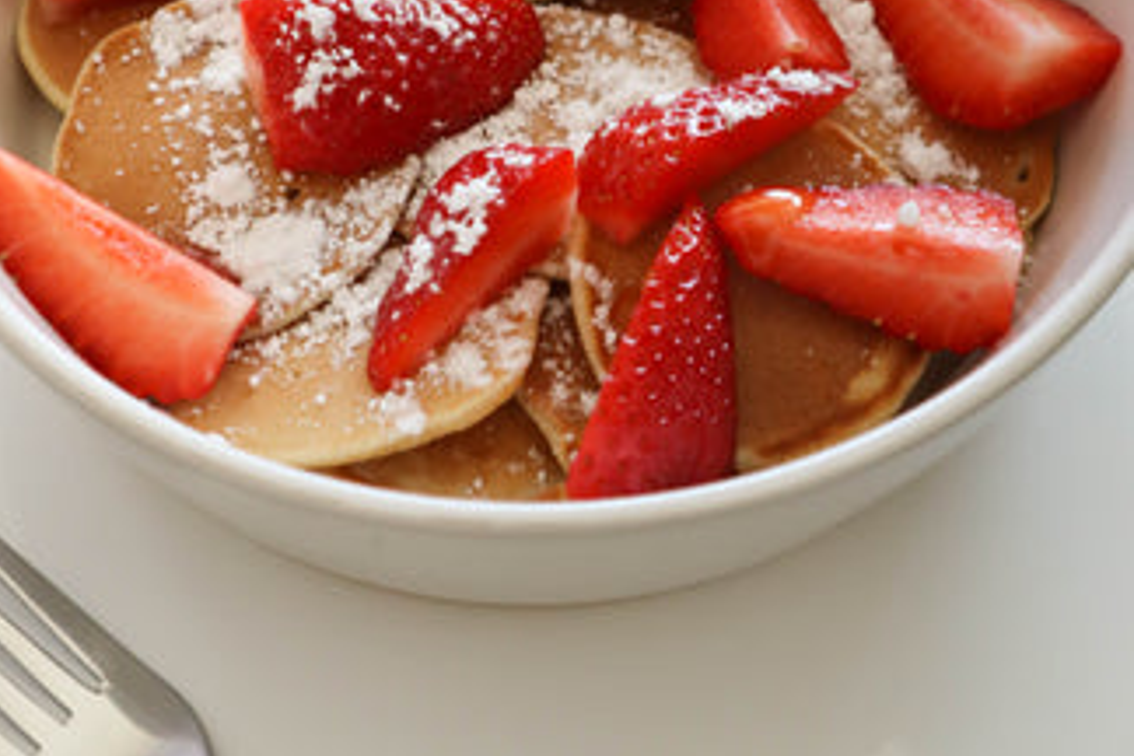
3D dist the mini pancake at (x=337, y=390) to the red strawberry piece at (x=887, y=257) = 76 mm
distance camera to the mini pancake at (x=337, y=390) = 399 mm
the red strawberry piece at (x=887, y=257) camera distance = 393 mm
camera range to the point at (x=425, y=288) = 395 mm
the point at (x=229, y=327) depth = 400 mm
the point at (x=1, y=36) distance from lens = 451 mm
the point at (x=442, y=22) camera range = 420 mm
